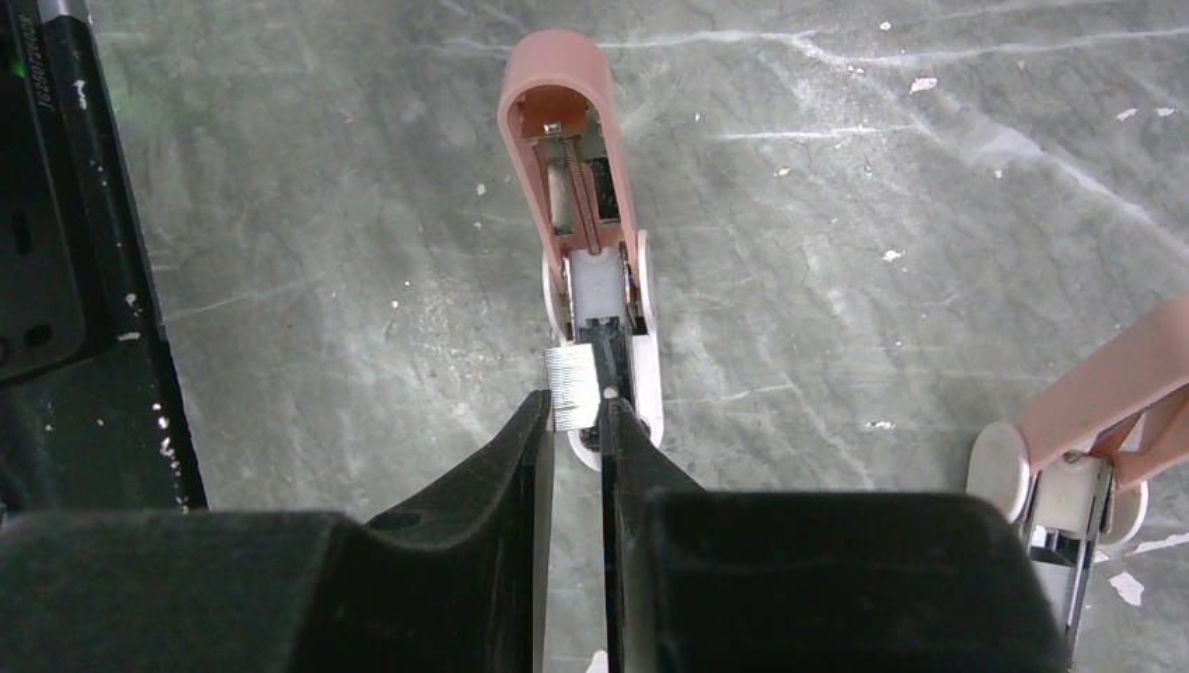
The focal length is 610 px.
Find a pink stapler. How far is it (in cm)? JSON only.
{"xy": [558, 129], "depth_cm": 12.4}
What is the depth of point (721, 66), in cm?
17.7
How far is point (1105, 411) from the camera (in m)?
0.116
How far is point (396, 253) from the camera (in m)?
0.190
